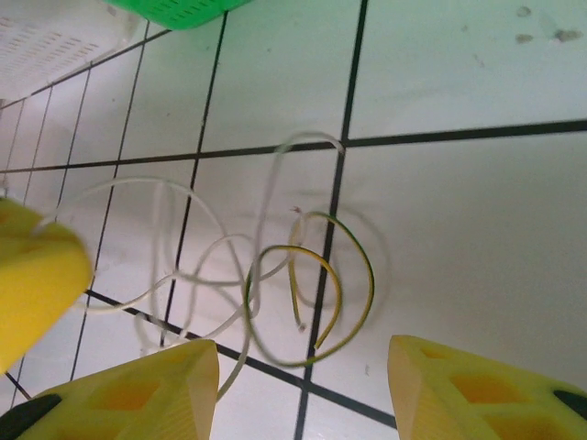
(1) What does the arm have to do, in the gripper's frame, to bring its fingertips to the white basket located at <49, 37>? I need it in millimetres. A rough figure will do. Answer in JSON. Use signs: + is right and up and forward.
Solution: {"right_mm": -190, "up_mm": 78, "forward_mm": 242}
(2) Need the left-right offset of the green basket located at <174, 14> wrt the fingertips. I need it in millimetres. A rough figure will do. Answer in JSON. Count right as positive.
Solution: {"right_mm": -75}
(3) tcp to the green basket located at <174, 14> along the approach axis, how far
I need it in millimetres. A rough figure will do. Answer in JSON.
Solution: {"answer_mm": 184}
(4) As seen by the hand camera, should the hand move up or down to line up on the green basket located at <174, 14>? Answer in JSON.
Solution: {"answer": "up"}
